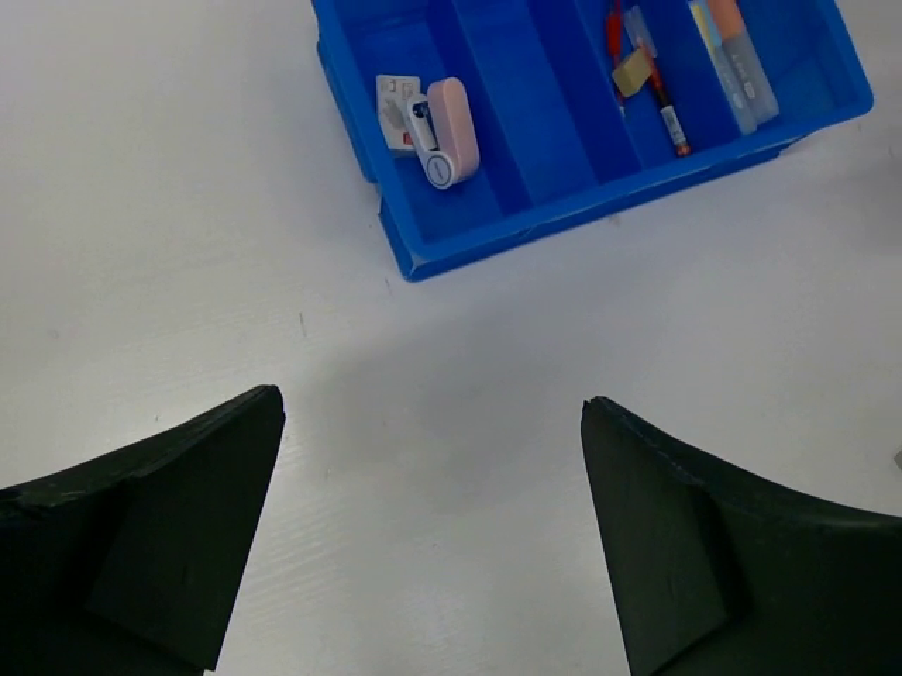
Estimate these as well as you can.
1. Gripper needs to go left or right to reach the blue tray at [565, 162]?
right
2. Ignoring left-right and up-down, how far ahead of the fingers along the tool axis is the blue tray at [565, 162], in cm? No need to be exact. Leave out the unit.
29
